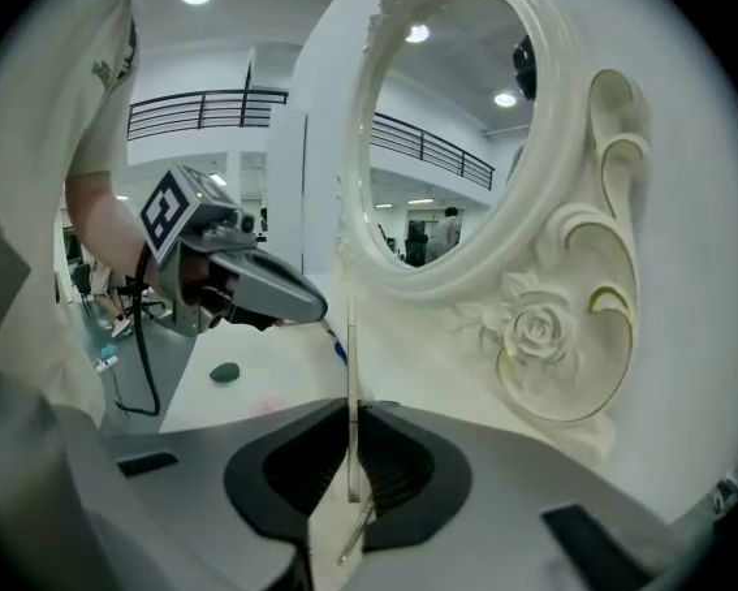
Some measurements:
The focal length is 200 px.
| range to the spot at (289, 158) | 111.4cm. |
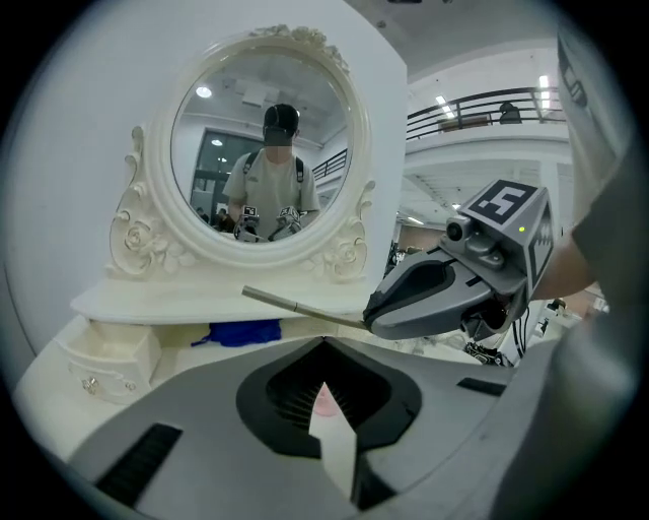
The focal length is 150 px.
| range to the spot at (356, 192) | 40.2cm. |
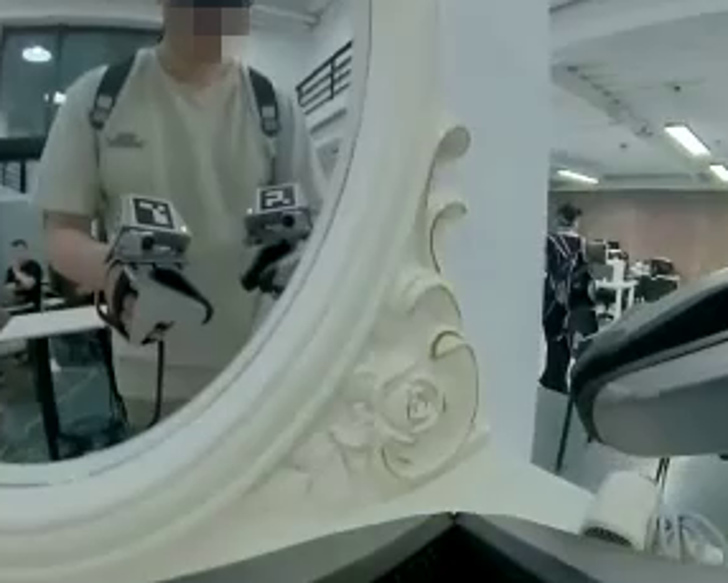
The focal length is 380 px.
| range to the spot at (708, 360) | 7.5cm. |
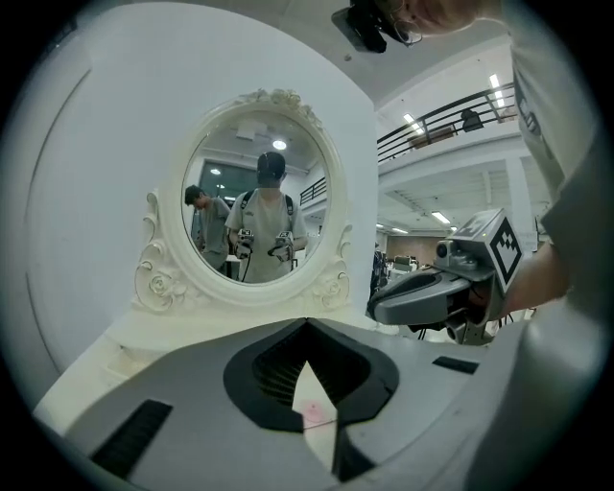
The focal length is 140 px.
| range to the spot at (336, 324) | 9.5cm. |
